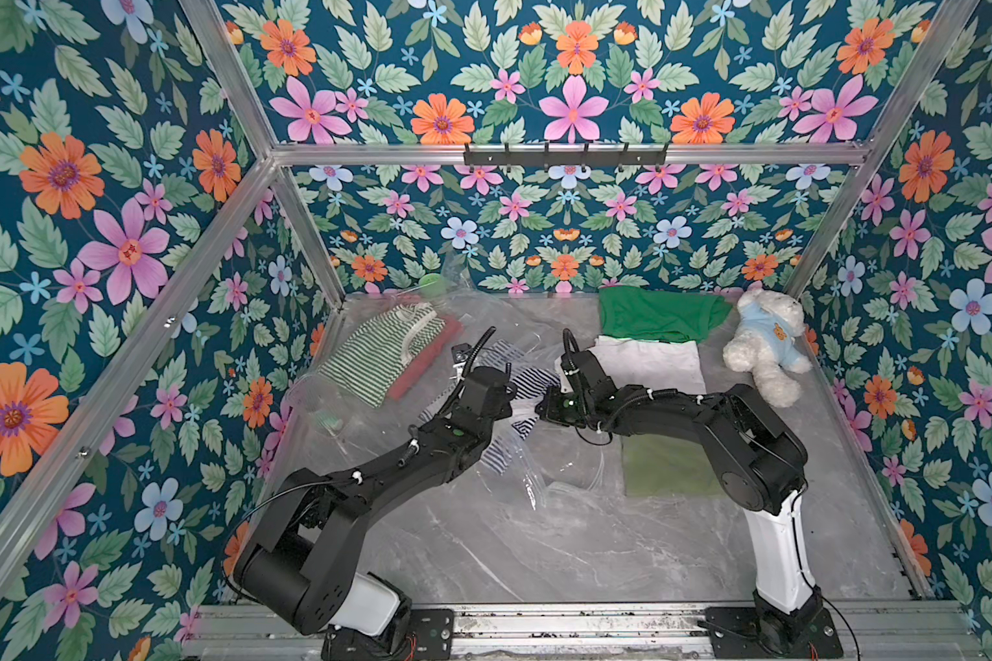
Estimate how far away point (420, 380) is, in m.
1.052
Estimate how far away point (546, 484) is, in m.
0.785
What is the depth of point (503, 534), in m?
0.855
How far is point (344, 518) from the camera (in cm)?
44.2
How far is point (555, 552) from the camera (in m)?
0.839
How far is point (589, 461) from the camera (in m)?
0.940
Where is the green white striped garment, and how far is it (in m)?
(367, 363), 1.039 m
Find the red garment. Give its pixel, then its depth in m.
(431, 348), 1.062 m
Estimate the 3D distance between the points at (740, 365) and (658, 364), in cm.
17.5
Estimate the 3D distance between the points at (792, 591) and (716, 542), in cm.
22.6
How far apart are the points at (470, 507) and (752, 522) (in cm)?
50.4
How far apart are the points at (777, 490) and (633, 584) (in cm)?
37.0
